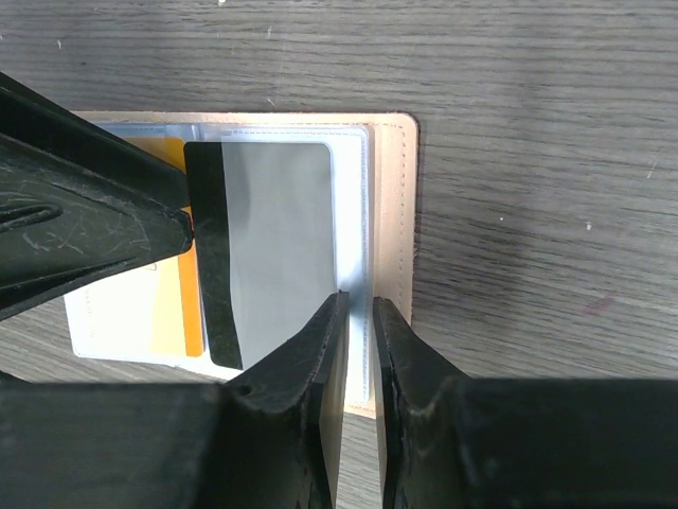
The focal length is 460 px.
Point 631,373 is at a depth of 4.9 inches.
The distance between the lens and point 568,209 is 4.8 inches.
Comparing how far point 265,224 and point 531,239 are from the camera, the nearer is point 531,239.
